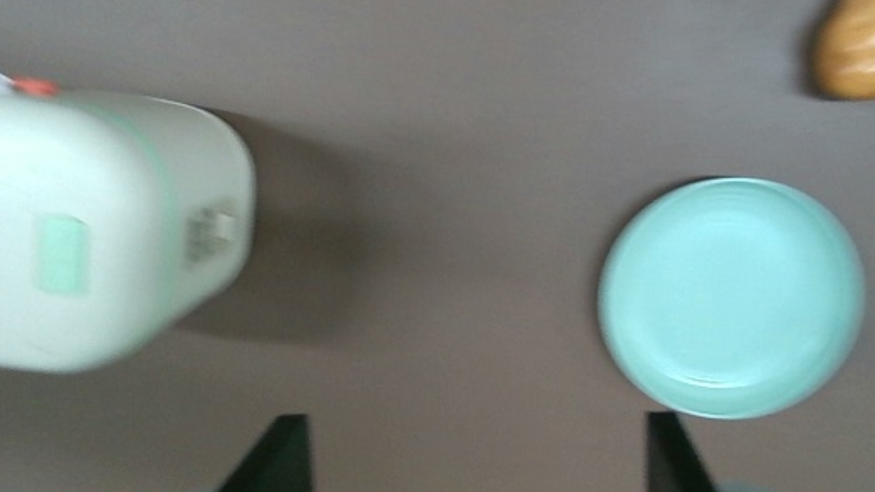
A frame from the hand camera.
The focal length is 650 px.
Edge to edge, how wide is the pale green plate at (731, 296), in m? about 0.218 m
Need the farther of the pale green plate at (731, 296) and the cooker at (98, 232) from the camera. the pale green plate
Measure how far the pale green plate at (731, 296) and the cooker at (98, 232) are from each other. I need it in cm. about 44.1 cm
